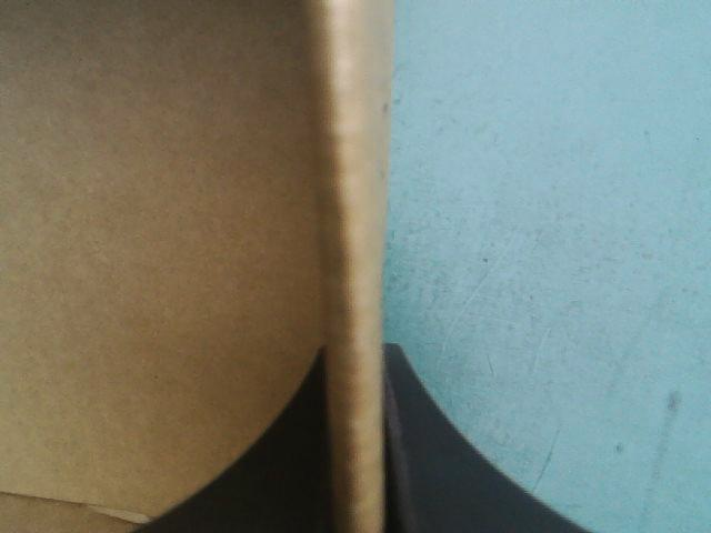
Q: How far does the camera sit from pixel [489, 91]? Measure in meters.
A: 0.322 m.
Q: Estimate depth: pixel [442, 67]. Measure in meters.
A: 0.326 m.
Q: From the camera, how far is pixel [644, 258]? Measure in meters.
A: 0.301 m.
Q: i need the depth for pixel [640, 496]
Measure in meters.
A: 0.282 m.
Q: Next: pixel [283, 516] or pixel [446, 332], which is closer to the camera?
A: Pixel [283, 516].
